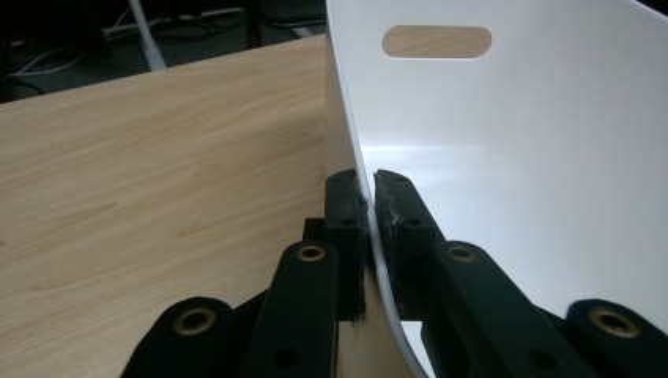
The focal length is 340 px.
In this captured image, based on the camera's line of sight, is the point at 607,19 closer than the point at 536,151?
Yes

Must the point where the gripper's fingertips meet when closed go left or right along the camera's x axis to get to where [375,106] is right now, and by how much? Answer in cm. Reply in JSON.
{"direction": "right", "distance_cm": 2.6}

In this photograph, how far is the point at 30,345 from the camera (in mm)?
196

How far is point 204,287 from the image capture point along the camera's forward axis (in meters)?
0.22

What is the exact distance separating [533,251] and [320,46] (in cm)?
36.4

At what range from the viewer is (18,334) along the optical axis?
7.86 inches

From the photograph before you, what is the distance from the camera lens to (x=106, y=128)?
0.33 meters

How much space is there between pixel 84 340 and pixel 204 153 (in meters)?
0.17

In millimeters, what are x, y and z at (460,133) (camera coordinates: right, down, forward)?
(114, -51, 308)

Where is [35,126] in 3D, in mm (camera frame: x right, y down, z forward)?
(-288, -61, 327)

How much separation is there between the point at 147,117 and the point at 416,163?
26.9 cm

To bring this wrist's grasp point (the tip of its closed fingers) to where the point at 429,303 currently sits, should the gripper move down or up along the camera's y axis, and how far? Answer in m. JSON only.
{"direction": "down", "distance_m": 0.017}

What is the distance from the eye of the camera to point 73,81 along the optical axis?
145.9 cm

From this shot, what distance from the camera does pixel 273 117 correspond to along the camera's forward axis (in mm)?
352

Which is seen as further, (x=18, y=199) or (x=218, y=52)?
(x=218, y=52)

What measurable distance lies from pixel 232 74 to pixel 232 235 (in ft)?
0.77

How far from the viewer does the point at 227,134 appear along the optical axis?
1.082 feet

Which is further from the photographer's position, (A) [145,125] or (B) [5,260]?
(A) [145,125]

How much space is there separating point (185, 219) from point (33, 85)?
169.2 centimetres

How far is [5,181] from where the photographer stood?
0.915 ft

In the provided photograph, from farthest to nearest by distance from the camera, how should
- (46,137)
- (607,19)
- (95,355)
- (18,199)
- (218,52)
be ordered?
(218,52), (46,137), (18,199), (607,19), (95,355)

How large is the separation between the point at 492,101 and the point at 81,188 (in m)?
0.35

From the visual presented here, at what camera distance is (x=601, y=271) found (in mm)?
226

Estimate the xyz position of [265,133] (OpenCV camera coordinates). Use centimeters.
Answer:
(-6.7, -5.5, 33.5)

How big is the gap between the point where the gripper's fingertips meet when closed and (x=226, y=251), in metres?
0.16

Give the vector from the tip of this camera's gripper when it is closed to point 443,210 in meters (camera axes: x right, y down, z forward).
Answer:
(0.076, 0.009, 0.153)

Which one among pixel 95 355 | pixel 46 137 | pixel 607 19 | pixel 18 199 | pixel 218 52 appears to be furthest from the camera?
pixel 218 52
